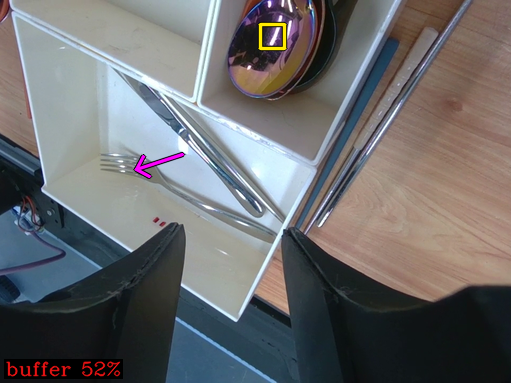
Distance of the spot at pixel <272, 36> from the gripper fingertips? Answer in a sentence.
The spot at pixel <272, 36> is located 0.095 metres from the end effector's fingertips.

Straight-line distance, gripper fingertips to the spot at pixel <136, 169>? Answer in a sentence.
Right now, the spot at pixel <136, 169> is 0.233 metres from the gripper tips.

